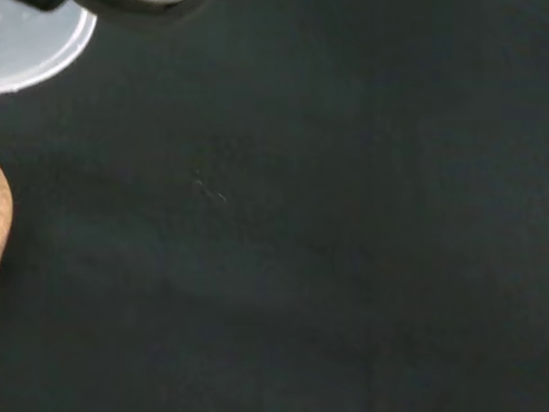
Prompt: Point (257, 42) and point (213, 199): which one is nearer to the camera? Tell me briefly.
Response: Of point (257, 42) and point (213, 199), the camera is closer to point (213, 199).

Prompt: Could you tell me how far apart point (257, 42) and point (232, 126) really are? Answer in cm. Round it. Tell me briefly.
Response: The real-world distance between point (257, 42) and point (232, 126) is approximately 8 cm.

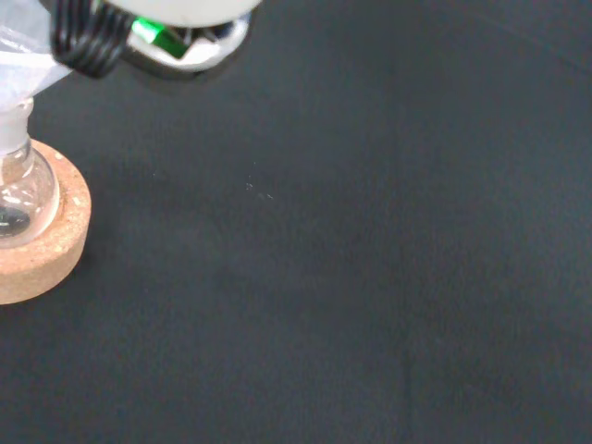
Prompt: Point (329, 307) and point (358, 95): which one is nearer to the camera? Tell me briefly.
Response: Of point (329, 307) and point (358, 95), the camera is closer to point (329, 307).

Prompt: Could you tell me how far apart point (161, 156) and point (477, 256) really are? Answer in cm. Round it. Tell me briefly.
Response: The real-world distance between point (161, 156) and point (477, 256) is approximately 24 cm.

